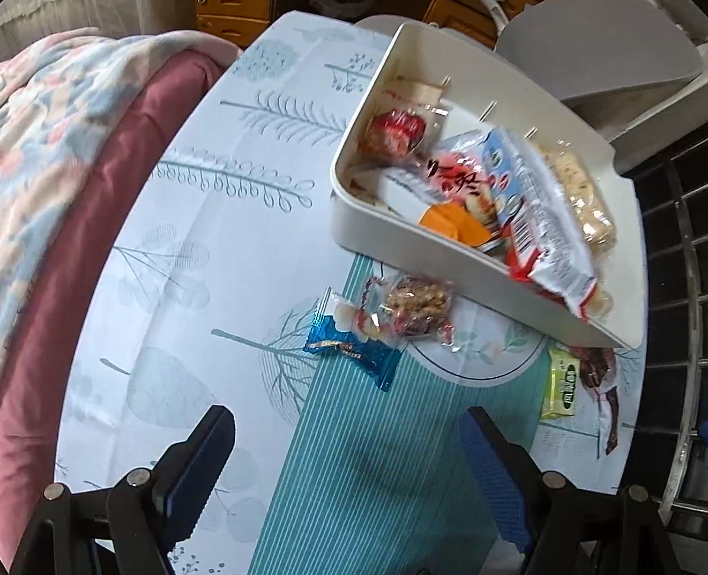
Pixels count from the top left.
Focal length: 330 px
Where along the depth axis is the blue-wrapped candy located at (x=354, y=349), counting from the camera? (in centimeters) Digits only. 23
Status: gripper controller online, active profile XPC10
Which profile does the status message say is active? XPC10
I need to know: is point (x=155, y=302) nearer the camera than point (x=502, y=320) is? Answer yes or no. yes
what's the real distance the blue-wrapped candy located at (x=354, y=349) to point (x=502, y=320)
(in centimeters) Digits only. 16
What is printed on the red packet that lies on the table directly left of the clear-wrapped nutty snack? The packet there is blue, not red, and it has a white design on it.
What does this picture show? A two-fingered gripper is held over a table with a leaf-patterned cover, where wrapped snacks lie beside and inside an open bin.
Estimate the distance between the camera and the white tray located at (x=388, y=245). (in centimeters) Digits only. 23
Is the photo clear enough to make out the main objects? Yes, the main objects are easy to make out, though fine details look a bit soft.
